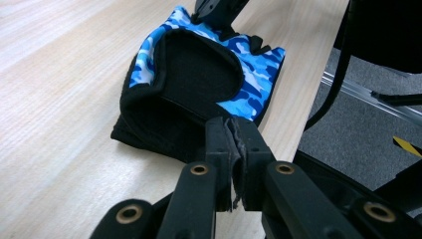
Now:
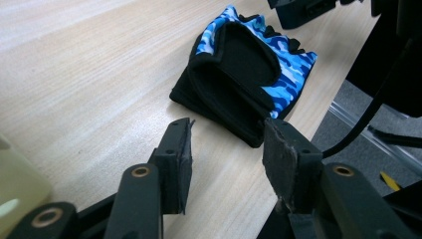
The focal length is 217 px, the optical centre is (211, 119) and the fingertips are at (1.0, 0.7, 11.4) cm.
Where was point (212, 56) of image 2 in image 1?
[150, 85]
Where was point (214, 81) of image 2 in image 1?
[160, 112]
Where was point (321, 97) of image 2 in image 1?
[304, 88]
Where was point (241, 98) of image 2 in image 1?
[197, 125]
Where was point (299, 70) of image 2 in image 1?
[264, 73]
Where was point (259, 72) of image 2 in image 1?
[216, 86]
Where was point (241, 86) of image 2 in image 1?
[193, 111]
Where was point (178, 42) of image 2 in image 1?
[125, 66]
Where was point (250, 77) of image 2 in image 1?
[204, 95]
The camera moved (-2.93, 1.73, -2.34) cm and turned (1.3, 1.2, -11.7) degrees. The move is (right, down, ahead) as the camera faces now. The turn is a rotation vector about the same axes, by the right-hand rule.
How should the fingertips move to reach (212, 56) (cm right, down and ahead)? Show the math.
In image 1: (150, 85)
Lens distortion: small
Without the rotation = (150, 85) rotated by (-1.3, -1.2, 11.7) degrees = (153, 78)
Disparity in x = 153 − 212 = -59 px
Pixels from centre = 153 − 211 = -58 px
Depth = (focal length × move right − pixels from centre × move ahead) / disparity = (217 × (-2.93) − (-58) × (-2.34)) / (-59) = (-635.81 − 135.72) / (-59) = -771.53 / (-59) = 13.1 cm
Right of the camera = (x − centre x) × depth / focal length = (212 − 211) × 13.1 / 217 = 0.1 cm
Down from the camera = (y − centre y) × depth / focal length = (56 − 119) × 13.1 / 217 = -3.8 cm
Offset = (right, down, depth) − fingertips = (0.1, -3.8, 13.1) − (1.0, 0.7, 11.4) = (-0.9, -4.5, 1.7) cm
Would the fingertips close on that exact spot? no
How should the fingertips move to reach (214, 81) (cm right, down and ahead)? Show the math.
In image 1: (160, 112)
Lens distortion: small
Without the rotation = (160, 112) rotated by (-1.3, -1.2, 11.7) degrees = (157, 106)
Disparity in x = 157 − 214 = -57 px
Pixels from centre = 157 − 211 = -54 px
Depth = (focal length × move right − pixels from centre × move ahead) / disparity = (217 × (-2.93) − (-54) × (-2.34)) / (-57) = (-635.81 − 126.36) / (-57) = -762.17 / (-57) = 13.4 cm
Right of the camera = (x − centre x) × depth / focal length = (214 − 211) × 13.4 / 217 = 0.2 cm
Down from the camera = (y − centre y) × depth / focal length = (81 − 119) × 13.4 / 217 = -2.3 cm
Offset = (right, down, depth) − fingertips = (0.2, -2.3, 13.4) − (1.0, 0.7, 11.4) = (-0.8, -3.0, 2.0) cm
Would the fingertips close on that exact spot? no
